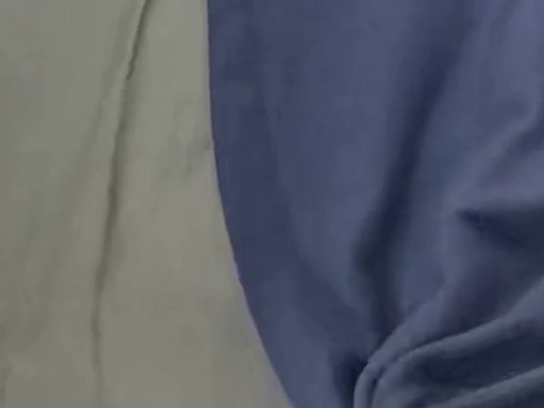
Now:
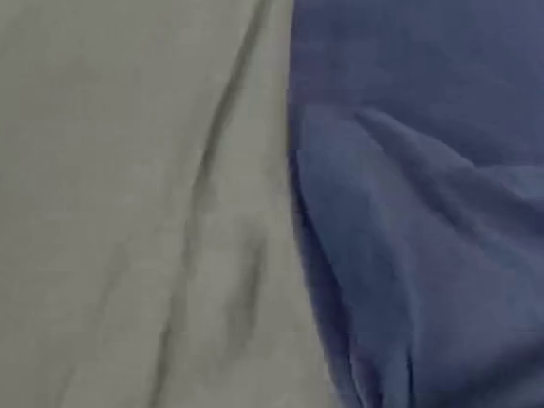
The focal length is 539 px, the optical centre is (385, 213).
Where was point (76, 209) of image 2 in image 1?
[45, 109]
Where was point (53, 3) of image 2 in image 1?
out of view
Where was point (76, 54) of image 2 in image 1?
[32, 4]
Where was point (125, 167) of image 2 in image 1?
[79, 68]
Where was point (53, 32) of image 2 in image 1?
out of view
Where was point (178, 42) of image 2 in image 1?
out of view
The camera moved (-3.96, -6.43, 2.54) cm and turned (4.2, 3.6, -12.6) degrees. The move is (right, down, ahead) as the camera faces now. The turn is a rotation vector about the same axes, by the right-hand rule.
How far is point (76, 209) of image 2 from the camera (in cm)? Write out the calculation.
In image 1: (45, 109)
Lens distortion: too large to triangulate
Estimated depth ≈ 17.9 cm
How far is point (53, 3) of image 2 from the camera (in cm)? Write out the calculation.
In image 1: out of view, so can't triangulate
Estimated depth ≈ 21.7 cm
